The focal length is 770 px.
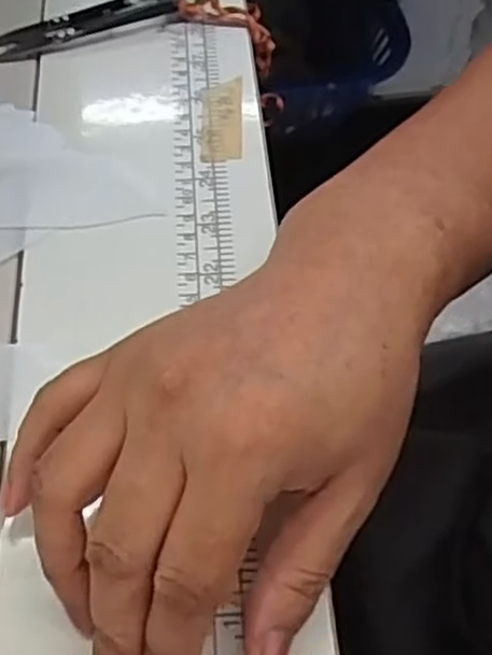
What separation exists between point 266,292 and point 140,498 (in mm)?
76

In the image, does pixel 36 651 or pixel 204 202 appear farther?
pixel 204 202

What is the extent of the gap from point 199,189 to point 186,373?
0.14 metres

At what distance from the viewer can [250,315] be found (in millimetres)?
238

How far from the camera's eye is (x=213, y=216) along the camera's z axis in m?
0.33

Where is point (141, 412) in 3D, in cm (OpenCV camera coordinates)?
(-3.0, 2.4, 22.1)

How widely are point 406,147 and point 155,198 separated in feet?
0.35

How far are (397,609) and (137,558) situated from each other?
0.809 ft

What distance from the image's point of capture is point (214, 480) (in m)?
0.21

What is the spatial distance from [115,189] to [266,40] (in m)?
0.12

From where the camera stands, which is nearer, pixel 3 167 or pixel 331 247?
pixel 331 247

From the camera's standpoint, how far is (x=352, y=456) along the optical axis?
0.745 feet

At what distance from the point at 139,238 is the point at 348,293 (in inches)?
4.42

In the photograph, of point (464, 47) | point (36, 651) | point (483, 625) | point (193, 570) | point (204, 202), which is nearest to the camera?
point (193, 570)

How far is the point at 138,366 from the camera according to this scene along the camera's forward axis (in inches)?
9.05

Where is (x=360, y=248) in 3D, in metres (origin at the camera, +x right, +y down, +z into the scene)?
(0.037, -0.026, 0.252)

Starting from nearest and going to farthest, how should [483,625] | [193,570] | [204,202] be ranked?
1. [193,570]
2. [204,202]
3. [483,625]

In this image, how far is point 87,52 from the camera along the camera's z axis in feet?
1.22

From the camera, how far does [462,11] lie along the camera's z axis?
924 mm

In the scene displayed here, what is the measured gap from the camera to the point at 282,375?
8.60 inches

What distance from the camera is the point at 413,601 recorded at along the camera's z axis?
42.1cm

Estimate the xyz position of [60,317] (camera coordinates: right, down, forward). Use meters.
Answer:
(-0.073, -0.004, 0.300)

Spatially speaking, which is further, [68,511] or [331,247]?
[331,247]
